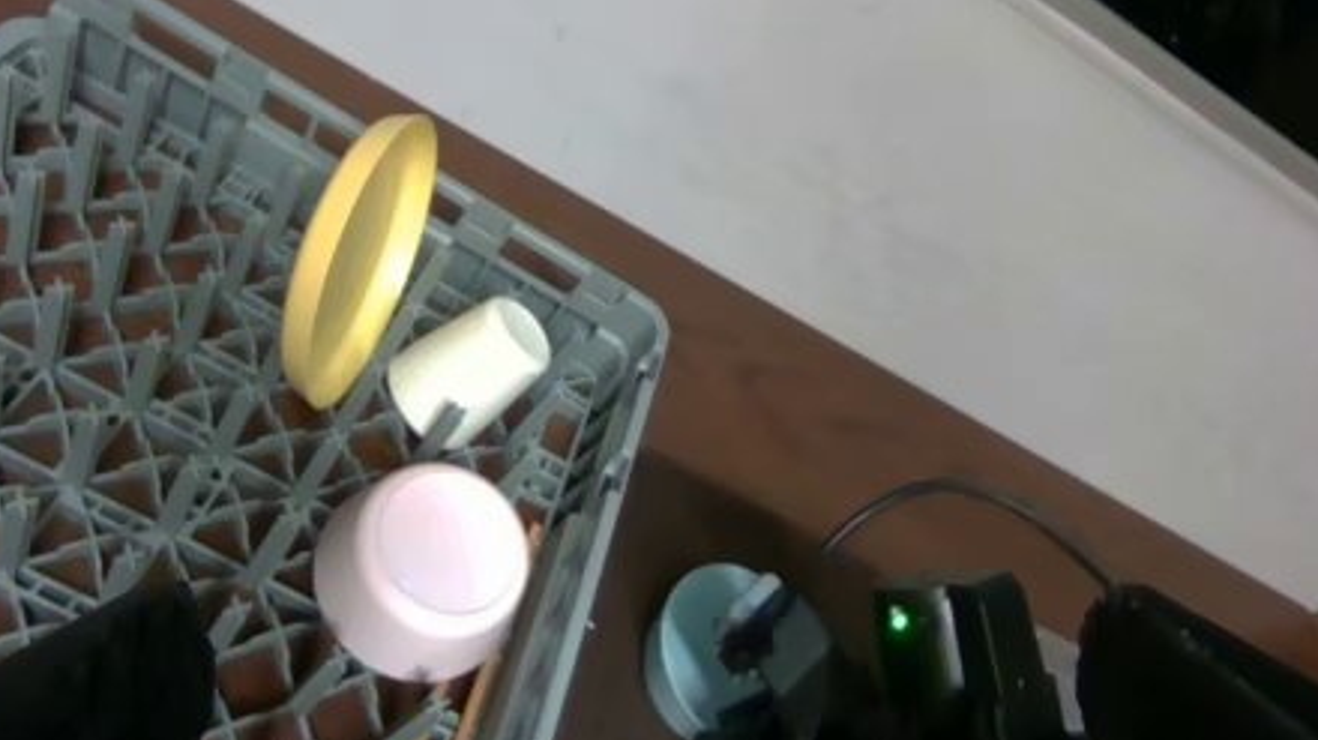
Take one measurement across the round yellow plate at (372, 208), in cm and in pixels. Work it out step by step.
Real span ≈ 17.0 cm
Edge pixels: (301, 395), (413, 114)
Span in pixels = √((413 − 301)² + (395 − 114)²) = 302 px
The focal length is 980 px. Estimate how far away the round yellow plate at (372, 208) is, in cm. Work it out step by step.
Distance = focal length × real span / span in pixels = 980 × 17.0 / 302 = 55.2 cm
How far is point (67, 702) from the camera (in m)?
0.073
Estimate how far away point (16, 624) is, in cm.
47.2
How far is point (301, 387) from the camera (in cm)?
54.6
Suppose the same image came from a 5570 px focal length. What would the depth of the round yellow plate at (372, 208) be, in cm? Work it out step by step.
Distance = focal length × real span / span in pixels = 5570 × 17.0 / 302 = 313.5 cm
